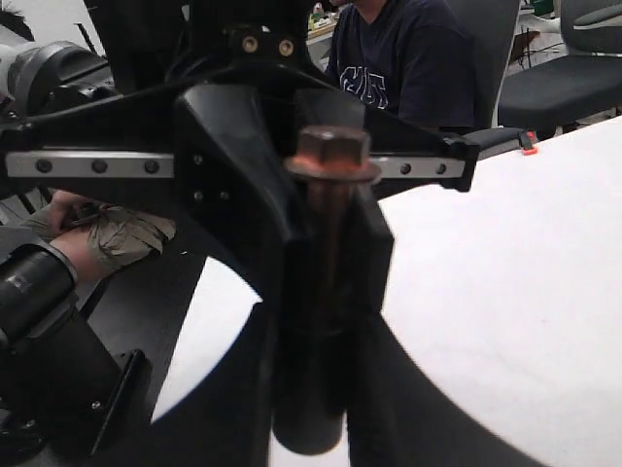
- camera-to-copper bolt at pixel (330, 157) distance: 91 mm.
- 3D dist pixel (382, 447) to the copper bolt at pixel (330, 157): 50 mm.
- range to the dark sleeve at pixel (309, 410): 112 mm.
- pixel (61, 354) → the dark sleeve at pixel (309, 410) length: 381 mm.
